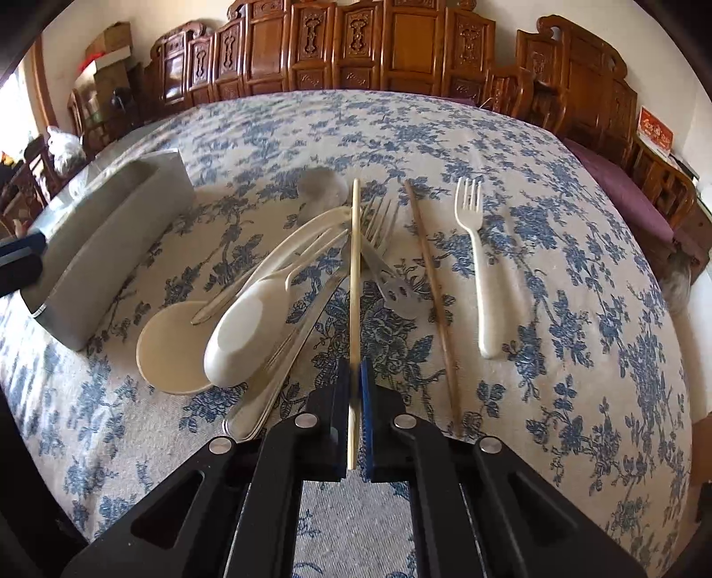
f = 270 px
How far away does pixel (x=575, y=367) sit from the point where this was shot?
1. 17.9 cm
2. 36.4 cm
3. 12.6 cm
4. 25.5 cm
3. 12.6 cm

Depth of pixel (x=457, y=190) minus depth of pixel (x=321, y=515)?
1. 8.7 cm
2. 13.4 cm
3. 20.4 cm
2. 13.4 cm

Which one's nearer, pixel (x=274, y=274) or pixel (x=560, y=192)?
1. pixel (x=274, y=274)
2. pixel (x=560, y=192)
1. pixel (x=274, y=274)

Which object, pixel (x=516, y=441) or pixel (x=520, y=356), has more distance to the camera?
1. pixel (x=520, y=356)
2. pixel (x=516, y=441)
1. pixel (x=520, y=356)

